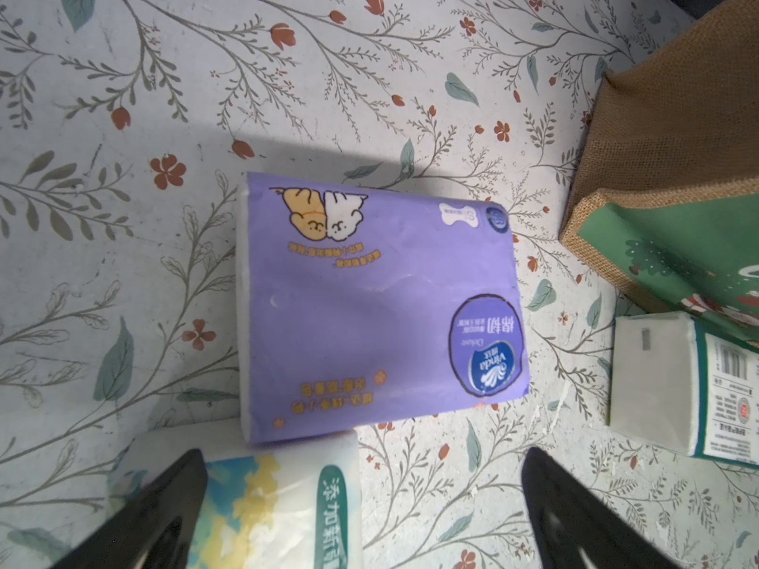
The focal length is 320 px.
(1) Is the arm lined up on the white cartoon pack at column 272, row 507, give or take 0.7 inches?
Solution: No
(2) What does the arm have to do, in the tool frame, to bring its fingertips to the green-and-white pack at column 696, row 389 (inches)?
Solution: 8.9 to the right, 2.7 down, 3.9 forward
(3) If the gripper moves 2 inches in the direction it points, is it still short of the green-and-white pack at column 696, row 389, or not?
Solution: Yes
